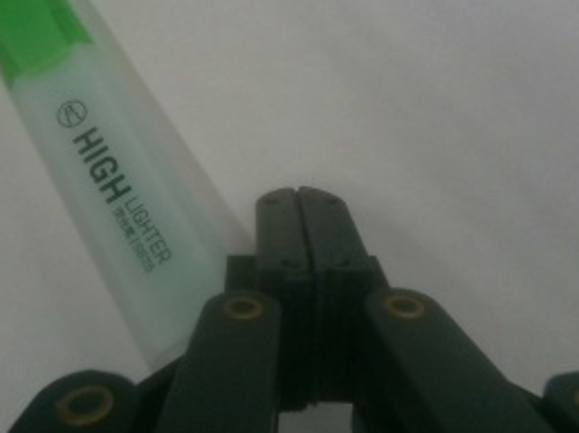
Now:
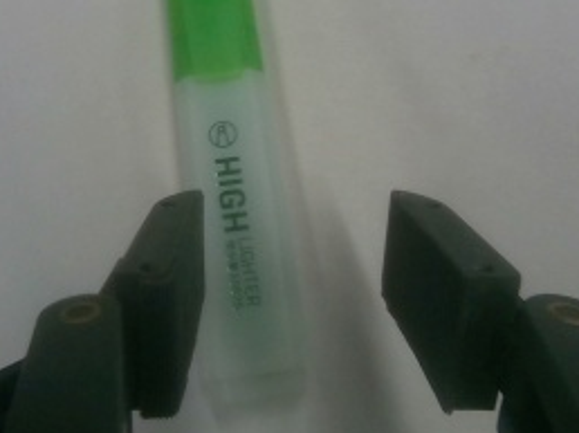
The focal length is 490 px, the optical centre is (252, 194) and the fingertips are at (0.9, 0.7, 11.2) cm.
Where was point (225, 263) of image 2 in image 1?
[119, 231]
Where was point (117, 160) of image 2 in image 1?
out of view
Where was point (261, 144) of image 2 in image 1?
[115, 108]
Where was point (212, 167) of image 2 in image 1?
[71, 147]
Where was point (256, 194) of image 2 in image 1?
[125, 159]
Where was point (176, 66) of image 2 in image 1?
[4, 74]
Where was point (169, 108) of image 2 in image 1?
[18, 115]
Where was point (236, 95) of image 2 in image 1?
[72, 72]
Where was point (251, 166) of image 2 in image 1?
[112, 131]
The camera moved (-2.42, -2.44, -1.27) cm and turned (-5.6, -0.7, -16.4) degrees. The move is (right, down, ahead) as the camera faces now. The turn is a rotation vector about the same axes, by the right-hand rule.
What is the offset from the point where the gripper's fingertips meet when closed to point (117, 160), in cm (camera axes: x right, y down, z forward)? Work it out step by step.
In image 1: out of view, so can't triangulate
Depth ≈ 13.9 cm
Right of the camera = (x − centre x) × depth ÷ focal length = (117 − 252) × 13.9 ÷ 490 = -3.8 cm
Down from the camera = (y − centre y) × depth ÷ focal length = (160 − 194) × 13.9 ÷ 490 = -1.0 cm
From the fingertips = (right, down, depth) − fingertips = (-3.8, -1.0, 13.9) − (0.9, 0.7, 11.2) = (-4.7, -1.7, 2.7) cm
Would closing now pinch that exact spot? no
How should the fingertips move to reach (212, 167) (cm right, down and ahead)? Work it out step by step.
In image 1: (71, 147)
Lens distortion: small
With the camera's turn undone = (71, 147) rotated by (5.6, 0.7, 16.4) degrees = (102, 50)
Parallax in y = 50 − 167 = -117 px
Pixels from centre = 50 − 194 = -144 px
Depth = (focal length × move down − pixels from centre × move ahead) ÷ parallax = (490 × (-2.44) − (-144) × (-1.27)) ÷ (-117) = (-1195.6 − 182.88) ÷ (-117) = -1378.48 ÷ (-117) = 11.8 cm
Right of the camera = (x − centre x) × depth ÷ focal length = (212 − 252) × 11.8 ÷ 490 = -1.0 cm
Down from the camera = (y − centre y) × depth ÷ focal length = (167 − 194) × 11.8 ÷ 490 = -0.7 cm
From the fingertips = (right, down, depth) − fingertips = (-1.0, -0.7, 11.8) − (0.9, 0.7, 11.2) = (-1.9, -1.4, 0.6) cm
Would closing now pinch that exact spot? maybe
